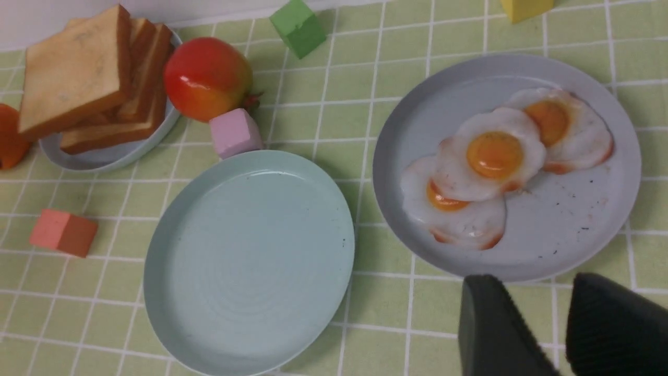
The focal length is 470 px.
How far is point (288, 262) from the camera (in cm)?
38.8
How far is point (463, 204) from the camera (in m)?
0.35
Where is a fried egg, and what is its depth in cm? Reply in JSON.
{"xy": [576, 137], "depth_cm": 34.8}
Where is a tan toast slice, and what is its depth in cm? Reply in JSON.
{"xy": [77, 84], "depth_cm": 45.2}
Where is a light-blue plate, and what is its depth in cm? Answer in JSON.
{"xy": [249, 267], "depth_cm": 39.7}
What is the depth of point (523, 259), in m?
0.33
